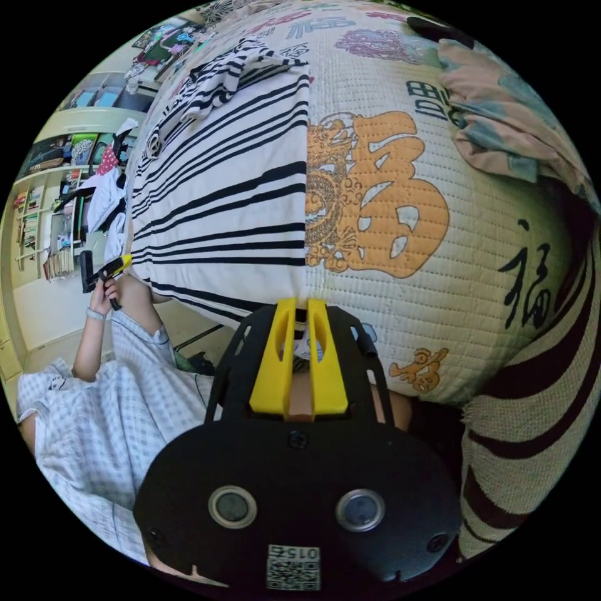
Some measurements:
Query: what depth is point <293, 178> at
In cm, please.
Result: 12.8 cm
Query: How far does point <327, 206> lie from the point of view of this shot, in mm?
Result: 125 mm
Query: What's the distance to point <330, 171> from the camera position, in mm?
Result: 116 mm
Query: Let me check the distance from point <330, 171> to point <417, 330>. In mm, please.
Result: 141 mm
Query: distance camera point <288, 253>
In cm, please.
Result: 14.9 cm
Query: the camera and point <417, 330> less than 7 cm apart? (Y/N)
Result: N
